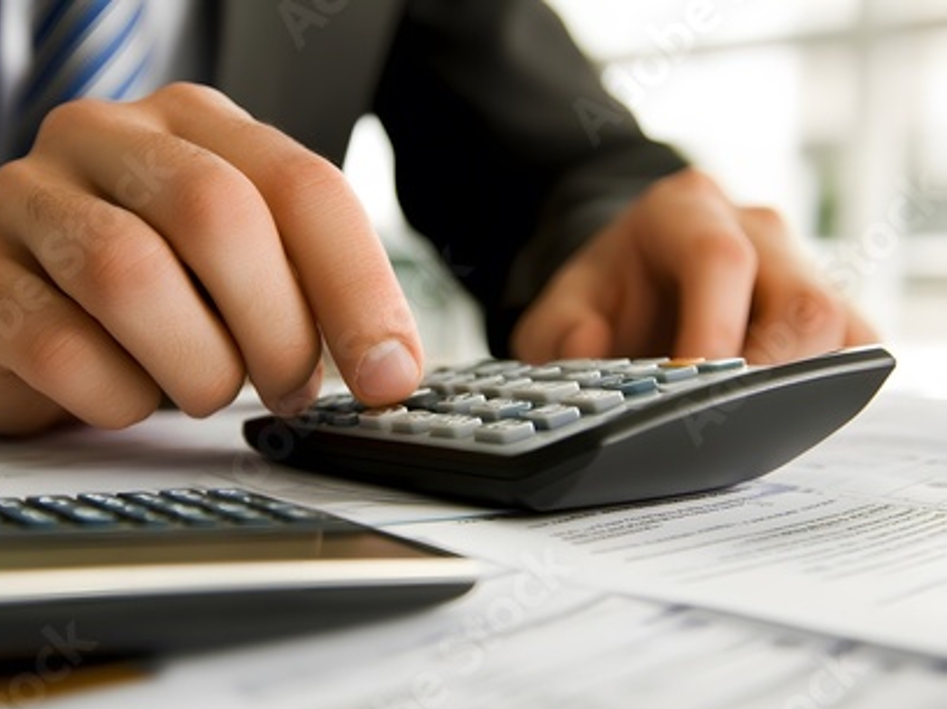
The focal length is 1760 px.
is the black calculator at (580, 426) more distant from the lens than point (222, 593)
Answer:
yes
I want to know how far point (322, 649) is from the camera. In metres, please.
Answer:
Looks like 0.271 m.
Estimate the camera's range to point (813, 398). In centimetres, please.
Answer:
Depth: 37.5 cm.
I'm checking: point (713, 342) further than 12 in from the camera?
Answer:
yes
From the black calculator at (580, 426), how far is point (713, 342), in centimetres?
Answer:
Roughly 15.1 cm.
